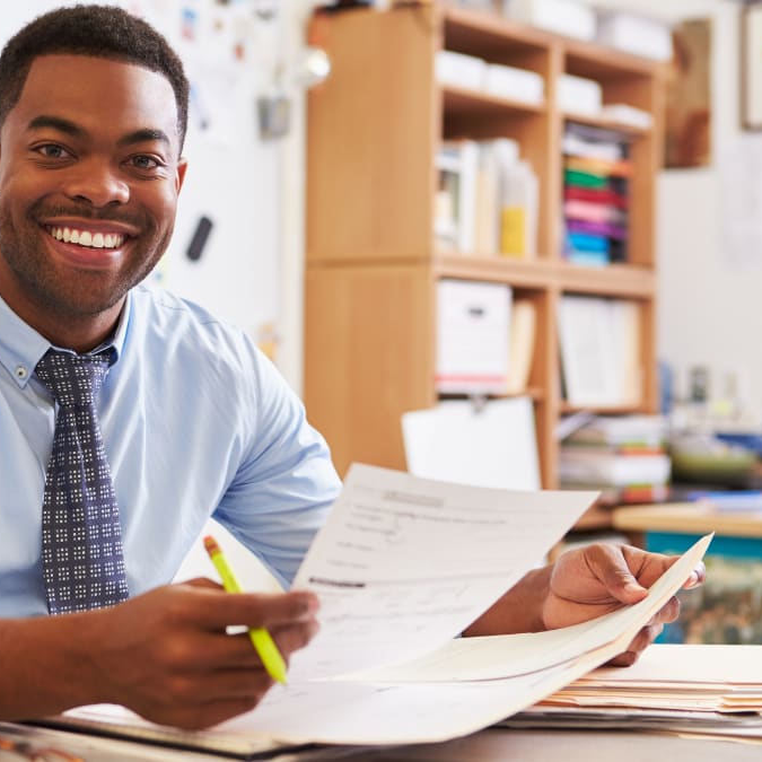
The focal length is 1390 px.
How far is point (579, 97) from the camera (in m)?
4.01
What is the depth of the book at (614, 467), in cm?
396.9
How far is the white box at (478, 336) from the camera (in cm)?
366.6
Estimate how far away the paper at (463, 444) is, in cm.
353.9
